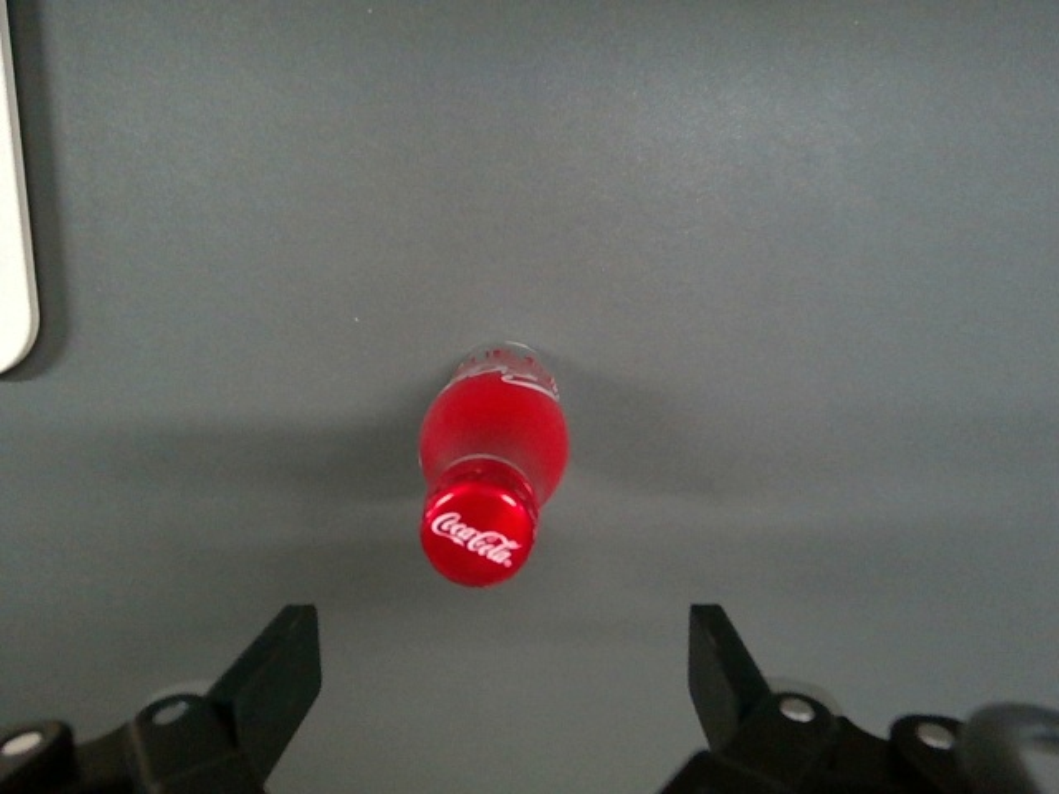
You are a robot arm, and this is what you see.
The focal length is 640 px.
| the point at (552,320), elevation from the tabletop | 0.0 centimetres. |
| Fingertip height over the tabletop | 17.9 centimetres. |
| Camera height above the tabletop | 32.1 centimetres. |
